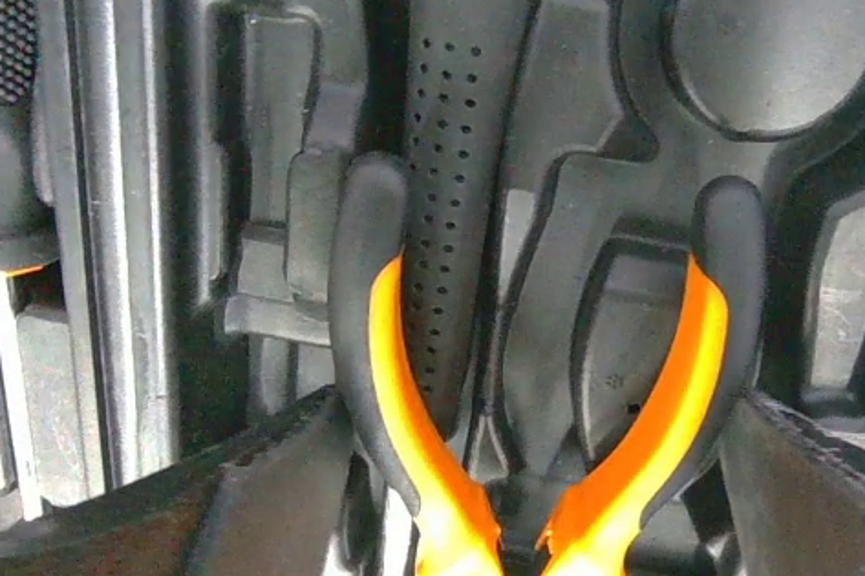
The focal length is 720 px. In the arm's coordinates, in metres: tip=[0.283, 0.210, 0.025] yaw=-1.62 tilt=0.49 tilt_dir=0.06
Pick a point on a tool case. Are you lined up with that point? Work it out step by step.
Tool case: at (573, 46)
Where the gripper would land: (536, 378)
Offset right in the picture ≈ 0.008 m
Offset up in the picture ≈ 0.069 m
Picture right, in the arm's axes = (cos(yaw), sin(yaw)) = (cos(-1.62), sin(-1.62)) = (-0.049, -0.999)
Picture up, in the arm's axes = (-sin(yaw), cos(yaw)) = (0.999, -0.049)
Move = offset right × picture right + offset up × picture up = 0.008 × (-0.049, -0.999) + 0.069 × (0.999, -0.049) = (0.069, -0.011) m
Goal = tip + move = (0.283, 0.210) + (0.069, -0.011) = (0.352, 0.199) m
Length of the move = √(0.069² + (-0.011)²) = 0.070 m
Lined up (within 0.02 m)? 0.070 ≥ 0.02, so no
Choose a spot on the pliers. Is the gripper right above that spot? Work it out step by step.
Pliers: at (600, 514)
Where the gripper would land: (536, 378)
Offset right in the picture ≈ 0.014 m
Offset up in the picture ≈ -0.012 m
Picture right, in the arm's axes = (cos(yaw), sin(yaw)) = (cos(-1.62), sin(-1.62)) = (-0.049, -0.999)
Picture up, in the arm's axes = (-sin(yaw), cos(yaw)) = (0.999, -0.049)
Move = offset right × picture right + offset up × picture up = 0.014 × (-0.049, -0.999) + (-0.012) × (0.999, -0.049) = (-0.013, -0.013) m
Goal = tip + move = (0.283, 0.210) + (-0.013, -0.013) = (0.270, 0.197) m
Length of the move = √((-0.013)² + (-0.013)²) = 0.018 m
Lined up (within 0.02 m)? 0.018 < 0.02, so yes
